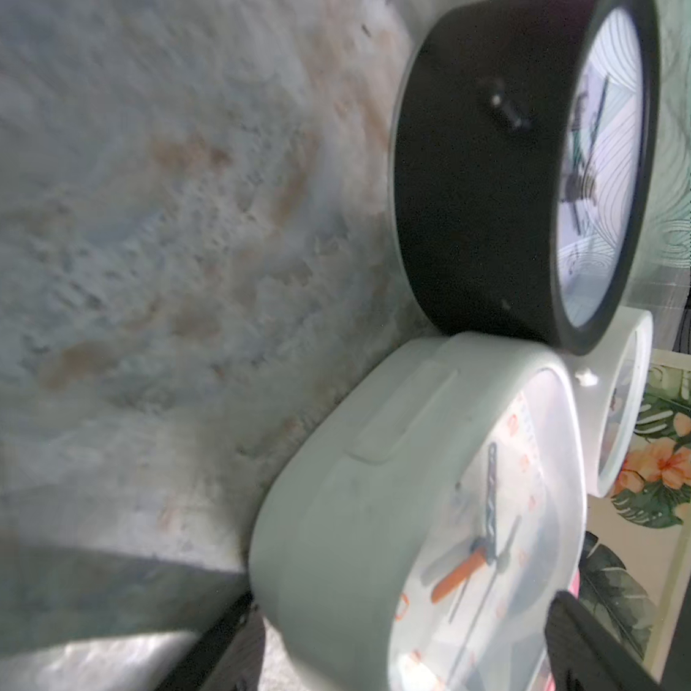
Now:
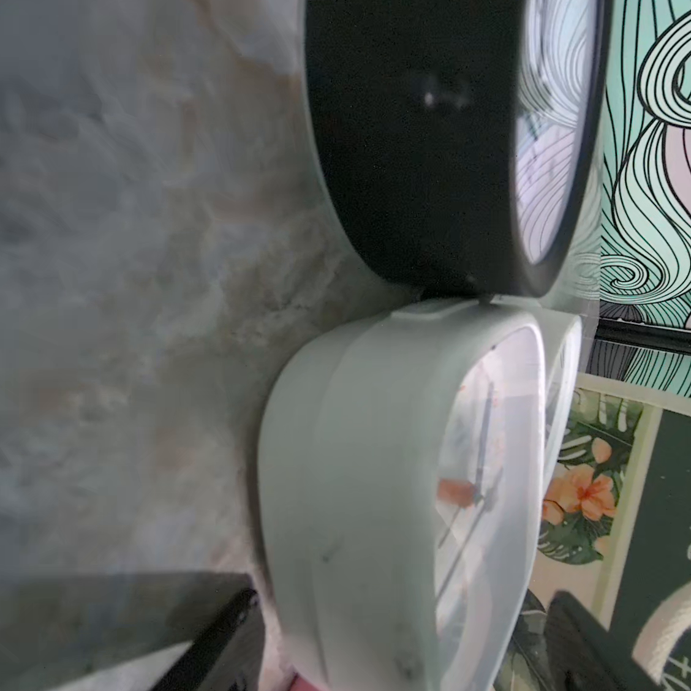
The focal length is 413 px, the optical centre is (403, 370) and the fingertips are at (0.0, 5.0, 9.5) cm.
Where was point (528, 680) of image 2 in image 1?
[611, 626]
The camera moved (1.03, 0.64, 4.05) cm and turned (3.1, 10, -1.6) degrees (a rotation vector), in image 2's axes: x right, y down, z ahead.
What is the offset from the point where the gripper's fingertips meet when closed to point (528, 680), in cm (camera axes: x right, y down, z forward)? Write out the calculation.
In image 1: (611, 626)
Lens distortion: small
Without the rotation = (611, 626) rotated by (-3.1, -10, 1.6) degrees = (526, 644)
Parallax in y = 644 − 680 = -36 px
Pixels from centre = 644 − 370 = 274 px
Depth = (focal length × move down − pixels from centre × move ahead) / parallax = (413 × 0.64 − 274 × 4.05) / (-36) = (264.32 − 1109.7) / (-36) = -845.38 / (-36) = 23.5 cm
Right of the camera ≈ 7.2 cm
Down from the camera ≈ 16.5 cm
Offset = (right, down, depth) − fingertips = (7.2, 16.5, 23.5) − (0.0, 5.0, 9.5) = (7.2, 11.5, 14.0) cm
Would the fingertips close on that exact spot? no
